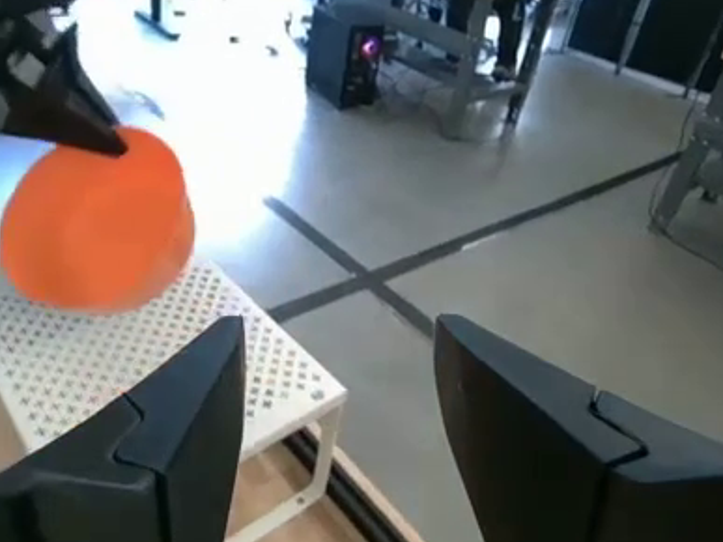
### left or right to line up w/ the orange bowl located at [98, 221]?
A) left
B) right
A)

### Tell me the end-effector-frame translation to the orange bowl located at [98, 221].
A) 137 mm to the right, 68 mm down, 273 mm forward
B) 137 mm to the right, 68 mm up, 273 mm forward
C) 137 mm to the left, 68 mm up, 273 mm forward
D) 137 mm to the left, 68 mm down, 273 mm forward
D)

